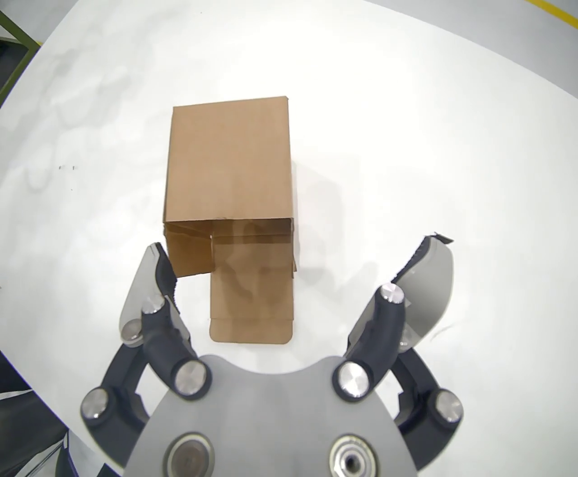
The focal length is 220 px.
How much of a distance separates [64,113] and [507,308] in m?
0.55

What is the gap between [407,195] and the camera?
0.673ft

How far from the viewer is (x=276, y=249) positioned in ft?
0.63

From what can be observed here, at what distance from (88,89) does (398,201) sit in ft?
1.32

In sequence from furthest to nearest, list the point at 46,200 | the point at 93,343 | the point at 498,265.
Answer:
the point at 46,200 → the point at 93,343 → the point at 498,265

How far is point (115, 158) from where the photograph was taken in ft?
0.80

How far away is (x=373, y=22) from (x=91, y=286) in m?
0.45

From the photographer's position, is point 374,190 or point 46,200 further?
point 46,200

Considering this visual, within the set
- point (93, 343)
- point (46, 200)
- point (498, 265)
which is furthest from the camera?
point (46, 200)

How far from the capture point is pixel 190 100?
245 millimetres

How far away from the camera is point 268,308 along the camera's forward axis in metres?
0.19

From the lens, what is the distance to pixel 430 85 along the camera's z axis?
8.64 inches

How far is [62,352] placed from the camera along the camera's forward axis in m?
0.22

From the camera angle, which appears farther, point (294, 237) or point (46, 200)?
point (46, 200)

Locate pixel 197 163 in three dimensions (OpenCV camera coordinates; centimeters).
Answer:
(-4.5, -3.4, 11.5)

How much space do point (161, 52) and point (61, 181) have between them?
20.4 centimetres

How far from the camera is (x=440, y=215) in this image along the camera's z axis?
7.82 inches

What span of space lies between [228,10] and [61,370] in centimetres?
47.8

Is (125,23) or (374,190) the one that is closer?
(374,190)

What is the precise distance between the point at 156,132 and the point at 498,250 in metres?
0.38

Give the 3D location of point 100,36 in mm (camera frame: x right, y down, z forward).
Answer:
(-253, -268, 272)

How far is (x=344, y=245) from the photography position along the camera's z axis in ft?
0.67

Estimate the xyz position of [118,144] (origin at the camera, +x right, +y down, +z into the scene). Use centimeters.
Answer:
(-19.3, -9.7, 24.7)
